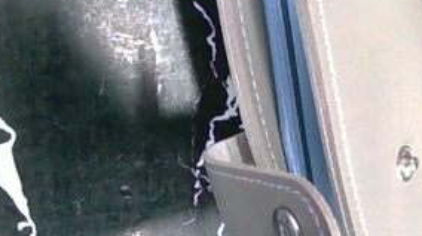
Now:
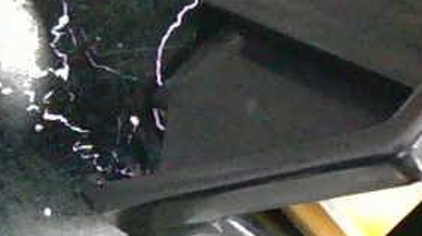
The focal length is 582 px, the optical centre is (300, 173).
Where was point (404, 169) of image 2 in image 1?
moved
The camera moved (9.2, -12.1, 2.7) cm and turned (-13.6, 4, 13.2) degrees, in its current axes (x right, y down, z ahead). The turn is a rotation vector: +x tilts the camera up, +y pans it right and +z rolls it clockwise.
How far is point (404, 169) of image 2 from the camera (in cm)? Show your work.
Same point in image 1: it moved, so can't triangulate
Estimated depth ≈ 8.2 cm
